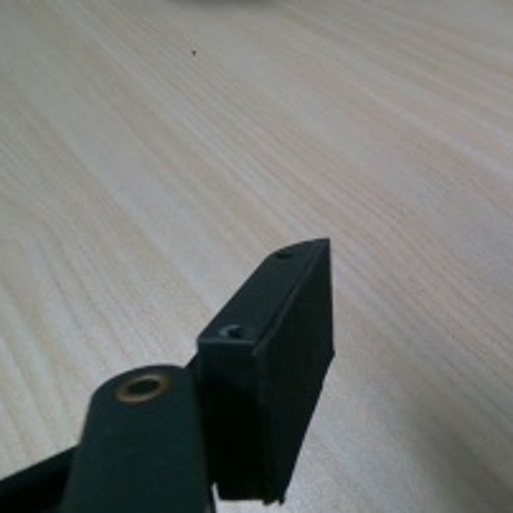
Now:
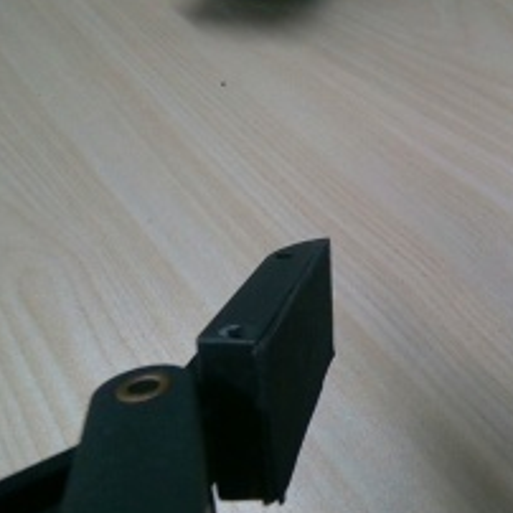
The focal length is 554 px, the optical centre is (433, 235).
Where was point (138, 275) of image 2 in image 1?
[108, 241]
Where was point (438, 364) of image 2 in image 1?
[405, 315]
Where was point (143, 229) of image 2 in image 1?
[114, 197]
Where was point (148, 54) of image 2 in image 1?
[119, 27]
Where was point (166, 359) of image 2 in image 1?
[136, 321]
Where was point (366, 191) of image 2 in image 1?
[335, 150]
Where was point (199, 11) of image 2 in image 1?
out of view
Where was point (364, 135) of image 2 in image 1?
[333, 95]
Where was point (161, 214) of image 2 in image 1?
[131, 181]
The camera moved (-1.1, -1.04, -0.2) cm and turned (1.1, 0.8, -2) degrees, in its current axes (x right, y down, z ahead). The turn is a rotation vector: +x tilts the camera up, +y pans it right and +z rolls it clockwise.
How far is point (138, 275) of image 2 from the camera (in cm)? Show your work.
Same point in image 1: (108, 241)
Lens distortion: small
Corrected for the turn = (108, 241) rotated by (-1.1, -0.8, 2) degrees = (97, 240)
Parallax in x = 97 - 138 = -41 px
Pixels from centre = 97 - 433 = -336 px
Depth = (focal length × move right - pixels from centre × move ahead) / parallax = (554 × (-1.1) - (-336) × (-0.2)) / (-41) = (-609.4 - 67.2) / (-41) = -676.6 / (-41) = 16.5 cm
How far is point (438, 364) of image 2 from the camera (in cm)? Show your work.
Same point in image 1: (405, 315)
Lens distortion: small
Corrected for the turn = (405, 315) rotated by (-1.1, -0.8, 2) degrees = (394, 325)
Parallax in x = 394 - 438 = -44 px
Pixels from centre = 394 - 433 = -39 px
Depth = (focal length × move right - pixels from centre × move ahead) / parallax = (554 × (-1.1) - (-39) × (-0.2)) / (-44) = (-609.4 - 7.8) / (-44) = -617.2 / (-44) = 14.0 cm
